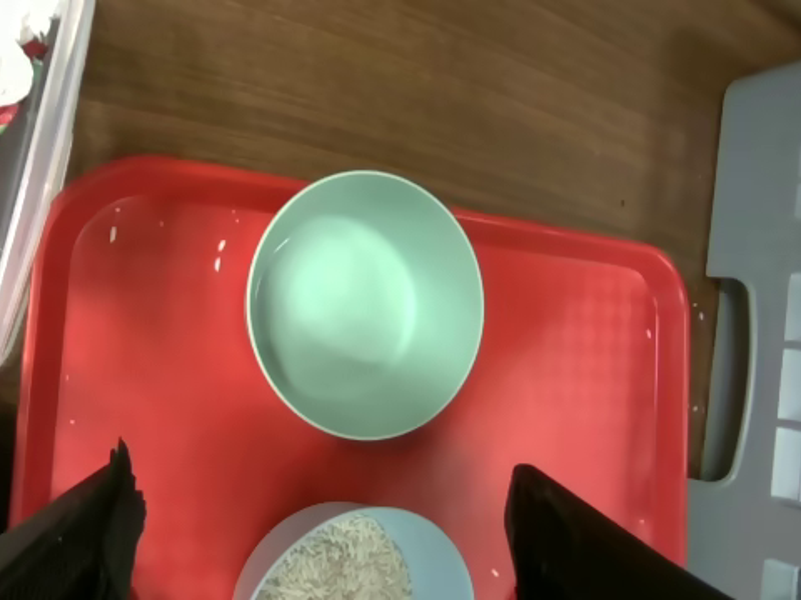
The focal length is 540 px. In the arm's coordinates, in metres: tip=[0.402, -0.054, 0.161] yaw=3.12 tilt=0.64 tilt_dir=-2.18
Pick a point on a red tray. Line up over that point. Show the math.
Red tray: pixel (144, 375)
Where the gripper would land: (181, 395)
Error right in the picture: about -0.017 m
Error up in the picture: about 0.009 m
Picture right, in the arm's axes = (cos(yaw), sin(yaw)) = (cos(3.12), sin(3.12)) = (-1.000, 0.022)
Picture up, in the arm's axes = (-sin(yaw), cos(yaw)) = (-0.022, -1.000)
Move = error right * picture right + error up * picture up = -0.017 * (-1.000, 0.022) + 0.009 * (-0.022, -1.000) = (0.017, -0.009) m
Target = tip + move = (0.402, -0.054) + (0.017, -0.009) = (0.419, -0.063) m
Length of the move = sqrt(0.017^2 + (-0.009)^2) = 0.019 m
Lined up before moving (within 0.02 m)? 0.019 < 0.02, so yes
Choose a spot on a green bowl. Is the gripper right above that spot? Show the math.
Green bowl: pixel (366, 284)
Where the gripper would land: (181, 395)
Error right in the picture: about 0.096 m
Error up in the picture: about 0.057 m
Picture right, in the arm's axes = (cos(yaw), sin(yaw)) = (cos(3.12), sin(3.12)) = (-1.000, 0.022)
Picture up, in the arm's axes = (-sin(yaw), cos(yaw)) = (-0.022, -1.000)
Move = error right * picture right + error up * picture up = 0.096 * (-1.000, 0.022) + 0.057 * (-0.022, -1.000) = (-0.097, -0.055) m
Target = tip + move = (0.402, -0.054) + (-0.097, -0.055) = (0.305, -0.109) m
Length of the move = sqrt((-0.097)^2 + (-0.055)^2) = 0.112 m
Lined up (within 0.02 m)? 0.112 >= 0.02, so no
